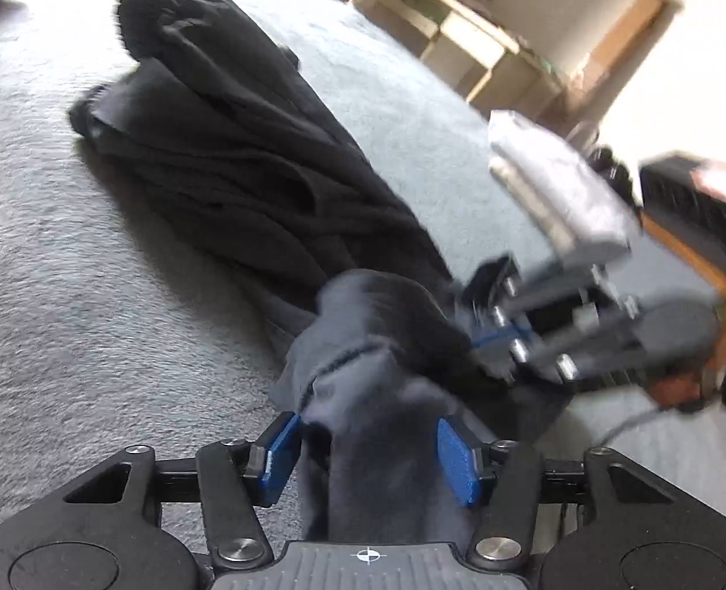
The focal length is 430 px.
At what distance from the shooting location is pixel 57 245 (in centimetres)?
17.3

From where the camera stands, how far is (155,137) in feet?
0.622

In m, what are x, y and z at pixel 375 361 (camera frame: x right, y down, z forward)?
(0.004, 0.022, 0.140)

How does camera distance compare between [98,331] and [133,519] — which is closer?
[133,519]

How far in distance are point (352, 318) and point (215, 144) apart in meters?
0.122

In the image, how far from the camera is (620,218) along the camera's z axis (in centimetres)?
48.5

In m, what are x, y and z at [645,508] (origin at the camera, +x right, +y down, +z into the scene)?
(0.052, 0.039, 0.060)

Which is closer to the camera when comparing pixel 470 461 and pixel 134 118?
pixel 470 461

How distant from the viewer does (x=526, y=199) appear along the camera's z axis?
489 mm

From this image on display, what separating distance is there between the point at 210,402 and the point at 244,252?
0.254ft

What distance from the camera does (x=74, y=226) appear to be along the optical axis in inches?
7.27

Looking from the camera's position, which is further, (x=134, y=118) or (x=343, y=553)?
(x=134, y=118)

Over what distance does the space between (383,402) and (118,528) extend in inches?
3.64

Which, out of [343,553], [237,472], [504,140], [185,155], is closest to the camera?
[343,553]

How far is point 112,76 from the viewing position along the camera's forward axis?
25.4cm

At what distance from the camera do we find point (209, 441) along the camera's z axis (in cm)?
16.0

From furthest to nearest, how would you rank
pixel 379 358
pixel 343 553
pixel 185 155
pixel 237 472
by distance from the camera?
pixel 185 155 > pixel 379 358 > pixel 237 472 > pixel 343 553

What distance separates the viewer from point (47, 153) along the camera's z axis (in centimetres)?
19.4

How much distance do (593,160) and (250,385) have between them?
57.04 inches

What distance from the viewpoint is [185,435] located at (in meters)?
0.156

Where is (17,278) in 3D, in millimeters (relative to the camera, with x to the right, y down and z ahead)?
(-159, -11, 151)

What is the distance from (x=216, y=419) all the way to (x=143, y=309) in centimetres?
6.1

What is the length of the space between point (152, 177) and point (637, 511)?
24.0 centimetres
